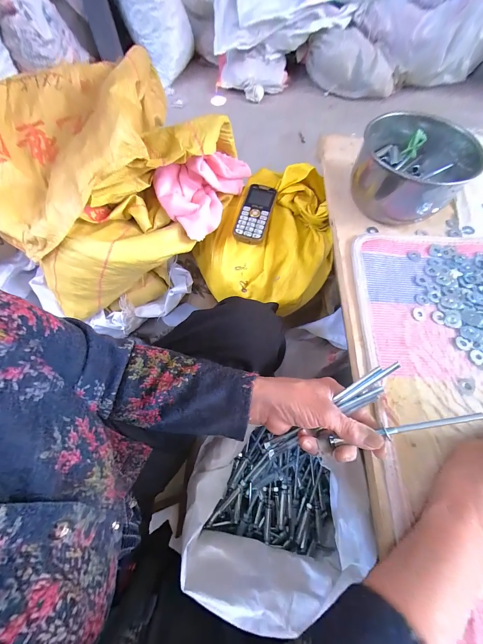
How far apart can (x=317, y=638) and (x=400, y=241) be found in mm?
456

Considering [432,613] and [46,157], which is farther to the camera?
[46,157]

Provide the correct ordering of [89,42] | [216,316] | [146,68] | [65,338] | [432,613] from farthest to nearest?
[89,42], [146,68], [216,316], [65,338], [432,613]

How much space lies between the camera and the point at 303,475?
0.469 m

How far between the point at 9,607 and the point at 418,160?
2.235 feet

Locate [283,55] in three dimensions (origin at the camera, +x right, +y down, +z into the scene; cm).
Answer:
(25.9, -162.3, 151.1)

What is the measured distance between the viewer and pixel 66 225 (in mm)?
373

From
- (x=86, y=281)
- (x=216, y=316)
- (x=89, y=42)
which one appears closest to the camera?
(x=216, y=316)

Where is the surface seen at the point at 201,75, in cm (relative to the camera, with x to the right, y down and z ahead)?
(-21.2, -129.5, 130.4)

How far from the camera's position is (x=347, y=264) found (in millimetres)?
377

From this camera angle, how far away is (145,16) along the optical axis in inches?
38.27

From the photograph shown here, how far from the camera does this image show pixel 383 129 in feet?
1.309

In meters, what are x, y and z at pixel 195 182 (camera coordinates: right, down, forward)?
(-0.084, -0.255, 0.455)

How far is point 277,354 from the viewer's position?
1.244ft

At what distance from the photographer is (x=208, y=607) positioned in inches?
11.75

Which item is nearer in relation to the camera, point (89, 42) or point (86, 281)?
point (86, 281)

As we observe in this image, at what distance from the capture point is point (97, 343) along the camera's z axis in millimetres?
285

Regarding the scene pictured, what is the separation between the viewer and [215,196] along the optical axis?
18.24 inches

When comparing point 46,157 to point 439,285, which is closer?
point 439,285

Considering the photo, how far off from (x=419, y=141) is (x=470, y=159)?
0.267 feet

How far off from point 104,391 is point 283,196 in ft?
1.520

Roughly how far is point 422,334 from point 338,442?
18.9 centimetres

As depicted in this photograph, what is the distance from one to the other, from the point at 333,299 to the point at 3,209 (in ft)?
1.934
